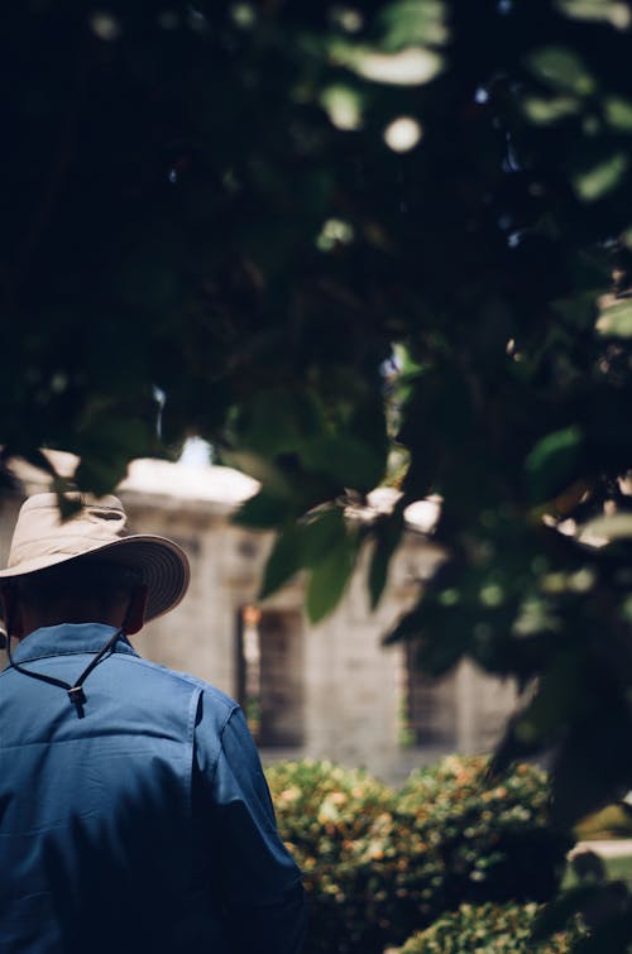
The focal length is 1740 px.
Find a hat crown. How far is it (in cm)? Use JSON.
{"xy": [65, 532], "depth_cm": 260.0}
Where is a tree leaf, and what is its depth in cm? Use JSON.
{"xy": [383, 554], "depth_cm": 171.3}
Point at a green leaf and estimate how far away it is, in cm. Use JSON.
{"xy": [389, 63], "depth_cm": 160.1}
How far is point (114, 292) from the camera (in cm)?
167.6
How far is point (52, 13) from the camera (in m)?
1.653
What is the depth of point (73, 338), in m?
1.704
